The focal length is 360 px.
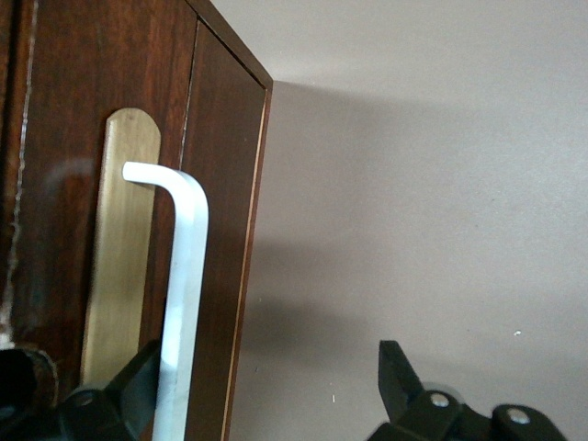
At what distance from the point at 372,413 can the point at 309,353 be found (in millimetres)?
63

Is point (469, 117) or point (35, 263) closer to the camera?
point (35, 263)

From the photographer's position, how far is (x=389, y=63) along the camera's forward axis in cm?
26.0

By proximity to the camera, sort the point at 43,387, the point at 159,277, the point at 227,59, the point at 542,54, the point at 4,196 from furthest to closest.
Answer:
the point at 542,54 → the point at 227,59 → the point at 159,277 → the point at 43,387 → the point at 4,196

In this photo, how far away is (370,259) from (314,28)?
0.184 metres

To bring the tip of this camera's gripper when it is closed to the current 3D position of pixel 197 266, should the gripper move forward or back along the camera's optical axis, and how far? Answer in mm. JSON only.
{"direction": "back", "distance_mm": 33}

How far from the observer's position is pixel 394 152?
0.259 m

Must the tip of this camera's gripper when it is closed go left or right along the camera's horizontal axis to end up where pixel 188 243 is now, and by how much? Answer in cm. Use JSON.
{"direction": "left", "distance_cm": 2.8}

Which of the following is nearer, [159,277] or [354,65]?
[159,277]

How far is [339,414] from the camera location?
0.269 m

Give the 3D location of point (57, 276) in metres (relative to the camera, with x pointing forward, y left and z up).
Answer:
(0.117, 0.079, -0.017)

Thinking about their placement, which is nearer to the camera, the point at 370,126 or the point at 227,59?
the point at 227,59

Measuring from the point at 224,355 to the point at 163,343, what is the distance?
0.483 ft

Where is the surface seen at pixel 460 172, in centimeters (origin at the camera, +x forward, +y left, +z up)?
(24.7, -11.4, 3.6)

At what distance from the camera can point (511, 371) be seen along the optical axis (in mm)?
238

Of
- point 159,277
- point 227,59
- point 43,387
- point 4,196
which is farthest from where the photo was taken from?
point 227,59

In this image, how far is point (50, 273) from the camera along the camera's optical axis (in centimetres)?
11.5

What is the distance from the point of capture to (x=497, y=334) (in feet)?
0.790

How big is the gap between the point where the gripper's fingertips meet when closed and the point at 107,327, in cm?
7.2

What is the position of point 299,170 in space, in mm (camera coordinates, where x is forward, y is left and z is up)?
(277, -2, 42)

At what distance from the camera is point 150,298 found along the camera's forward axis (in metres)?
0.166

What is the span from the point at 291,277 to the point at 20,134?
20.5 centimetres

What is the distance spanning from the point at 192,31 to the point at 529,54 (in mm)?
218

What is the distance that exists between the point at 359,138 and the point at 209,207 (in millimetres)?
124

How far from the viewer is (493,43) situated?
0.794ft

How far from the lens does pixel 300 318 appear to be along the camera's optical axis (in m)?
0.277

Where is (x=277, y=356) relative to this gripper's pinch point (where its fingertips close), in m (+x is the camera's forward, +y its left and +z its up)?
(0.117, 0.005, -0.042)
